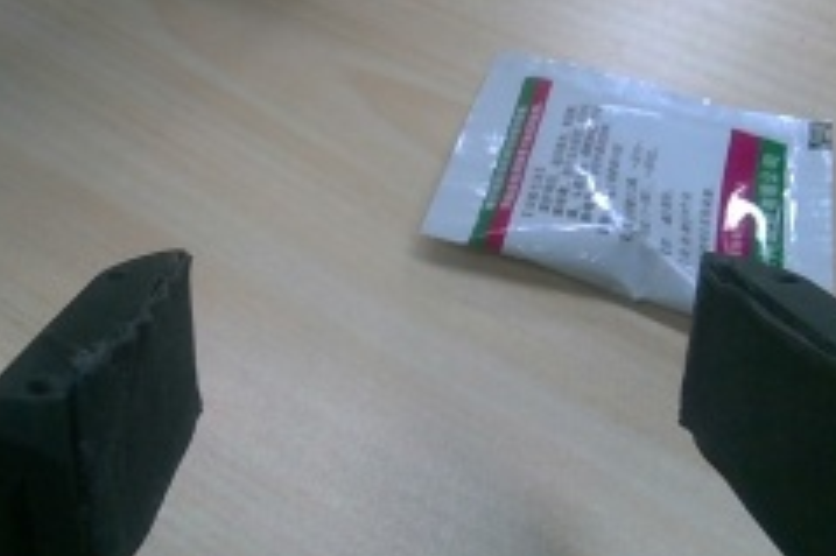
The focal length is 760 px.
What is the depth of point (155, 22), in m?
0.205
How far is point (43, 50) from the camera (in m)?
0.197
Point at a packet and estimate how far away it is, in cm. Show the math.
Pixel: (613, 176)
Endpoints: (455, 147), (830, 235)
Span in pixels = √((830 − 455)² + (235 − 147)²) = 385 px
Actual span ≈ 8.4 cm
Depth = focal length × actual span / span in pixels = 760 × 8.4 / 385 = 16.6 cm
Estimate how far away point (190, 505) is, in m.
0.132
